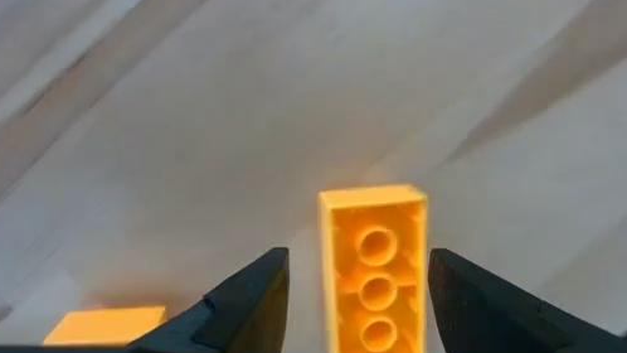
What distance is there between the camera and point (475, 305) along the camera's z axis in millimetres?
78

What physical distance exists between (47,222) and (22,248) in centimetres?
1.3

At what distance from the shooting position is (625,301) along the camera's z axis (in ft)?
0.566

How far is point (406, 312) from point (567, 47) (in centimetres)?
11.1

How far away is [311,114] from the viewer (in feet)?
0.457

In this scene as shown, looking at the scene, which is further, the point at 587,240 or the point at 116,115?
the point at 587,240

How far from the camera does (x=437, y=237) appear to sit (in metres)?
0.155

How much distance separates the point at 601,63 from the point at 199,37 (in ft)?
0.470

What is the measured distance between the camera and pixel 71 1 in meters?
0.124

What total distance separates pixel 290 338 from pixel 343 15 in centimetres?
11.8

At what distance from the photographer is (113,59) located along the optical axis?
0.129 meters

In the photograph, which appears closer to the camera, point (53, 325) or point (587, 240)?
point (53, 325)

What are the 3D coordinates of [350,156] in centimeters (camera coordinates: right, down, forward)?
(1.3, -0.7, 14.4)

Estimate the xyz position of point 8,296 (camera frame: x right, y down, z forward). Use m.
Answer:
(-0.104, 0.041, 0.139)

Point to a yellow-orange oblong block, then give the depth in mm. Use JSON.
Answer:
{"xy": [373, 284], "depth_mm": 130}

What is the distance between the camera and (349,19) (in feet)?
0.442

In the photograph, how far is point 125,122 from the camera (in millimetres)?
133
